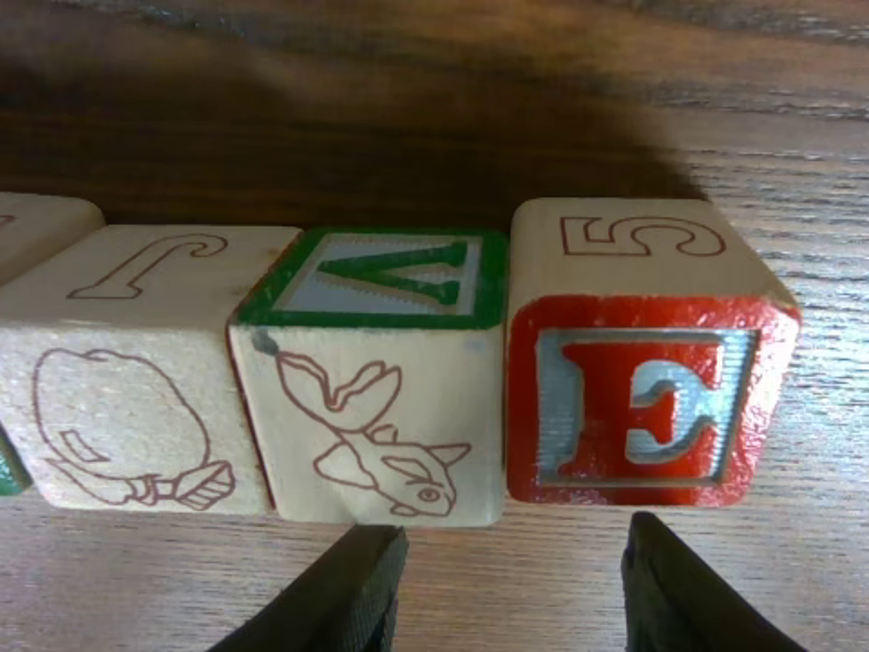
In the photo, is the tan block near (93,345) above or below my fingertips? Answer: above
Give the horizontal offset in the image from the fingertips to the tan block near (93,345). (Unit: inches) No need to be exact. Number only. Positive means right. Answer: -2
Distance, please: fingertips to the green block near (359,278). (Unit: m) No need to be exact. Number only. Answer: 0.05
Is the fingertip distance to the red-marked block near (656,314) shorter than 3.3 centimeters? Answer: no
